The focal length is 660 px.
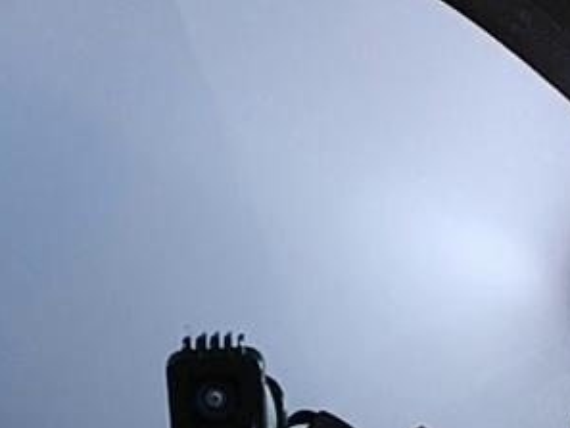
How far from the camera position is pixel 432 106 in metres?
0.828

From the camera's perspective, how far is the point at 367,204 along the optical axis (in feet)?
2.625

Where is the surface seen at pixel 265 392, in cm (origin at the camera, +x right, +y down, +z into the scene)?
(-0.6, 6.5, 23.4)

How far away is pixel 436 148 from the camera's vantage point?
2.692 feet

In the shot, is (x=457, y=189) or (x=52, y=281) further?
(x=457, y=189)

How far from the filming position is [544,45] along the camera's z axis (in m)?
2.667

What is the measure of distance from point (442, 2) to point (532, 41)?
6.805ft

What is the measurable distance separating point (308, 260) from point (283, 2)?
0.329 metres

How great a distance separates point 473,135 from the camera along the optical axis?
0.829 m

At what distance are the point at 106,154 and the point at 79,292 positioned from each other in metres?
0.170

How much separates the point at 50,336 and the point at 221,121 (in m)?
0.330

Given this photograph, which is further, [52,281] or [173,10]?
[173,10]

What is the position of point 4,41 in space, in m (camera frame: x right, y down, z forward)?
(-0.350, -0.233, 0.779)

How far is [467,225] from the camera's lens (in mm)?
813

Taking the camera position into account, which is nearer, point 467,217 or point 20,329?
point 20,329

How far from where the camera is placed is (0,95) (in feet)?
2.519

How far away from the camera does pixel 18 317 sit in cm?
73.0

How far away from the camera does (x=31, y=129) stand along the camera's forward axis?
0.766 metres

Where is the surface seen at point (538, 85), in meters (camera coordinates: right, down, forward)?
(0.348, -0.179, 0.852)

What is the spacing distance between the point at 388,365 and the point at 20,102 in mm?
556

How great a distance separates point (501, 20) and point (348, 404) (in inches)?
92.90
